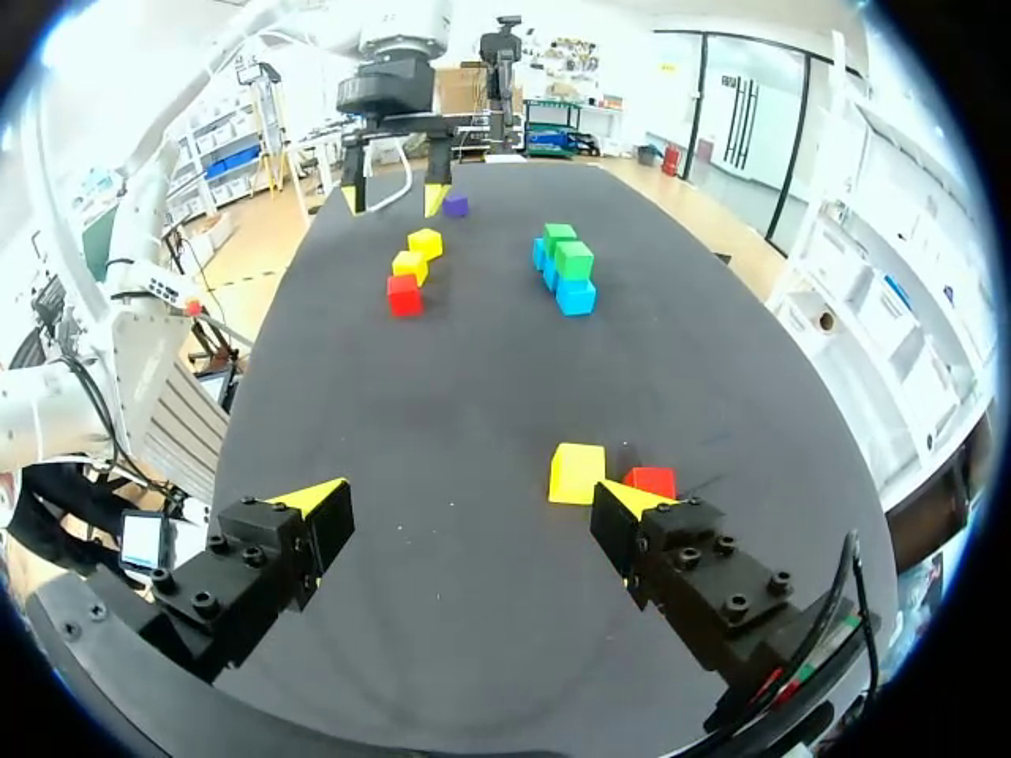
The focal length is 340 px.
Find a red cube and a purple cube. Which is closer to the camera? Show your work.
Red cube: at (402, 288), depth ~ 31.3 cm
Purple cube: at (454, 206), depth ~ 47.5 cm
Depths: 31.3 < 47.5
Answer: red cube
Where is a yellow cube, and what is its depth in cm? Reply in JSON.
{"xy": [577, 465], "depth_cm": 19.3}
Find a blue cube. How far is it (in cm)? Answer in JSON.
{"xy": [577, 296], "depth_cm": 31.3}
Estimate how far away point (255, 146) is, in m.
2.67
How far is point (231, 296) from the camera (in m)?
1.68
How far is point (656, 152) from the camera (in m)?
3.55
